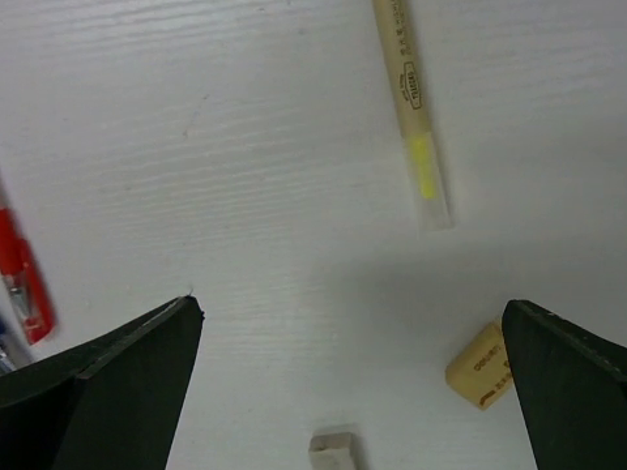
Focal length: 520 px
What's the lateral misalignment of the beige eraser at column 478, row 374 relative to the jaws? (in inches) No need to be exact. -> right: 2 inches
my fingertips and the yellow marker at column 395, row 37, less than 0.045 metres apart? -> no
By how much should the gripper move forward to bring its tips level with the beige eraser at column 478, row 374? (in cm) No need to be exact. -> about 2 centimetres
